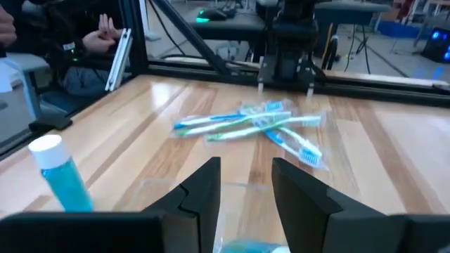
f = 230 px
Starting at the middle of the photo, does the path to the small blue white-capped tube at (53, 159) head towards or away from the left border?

towards

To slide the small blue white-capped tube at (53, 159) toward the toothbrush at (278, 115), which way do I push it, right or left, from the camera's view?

right

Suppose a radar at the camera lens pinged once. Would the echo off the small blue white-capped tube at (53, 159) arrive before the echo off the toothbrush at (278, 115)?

yes

